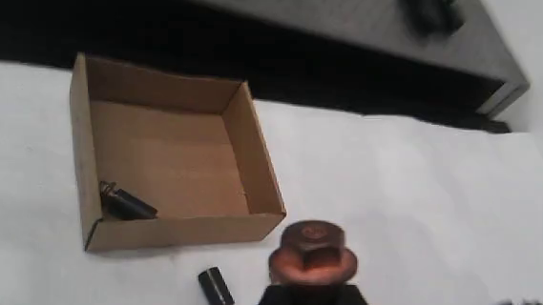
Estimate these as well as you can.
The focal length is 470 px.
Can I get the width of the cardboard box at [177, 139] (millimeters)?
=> Around 155mm across.
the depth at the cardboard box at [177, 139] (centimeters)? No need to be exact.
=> It's 44cm away.
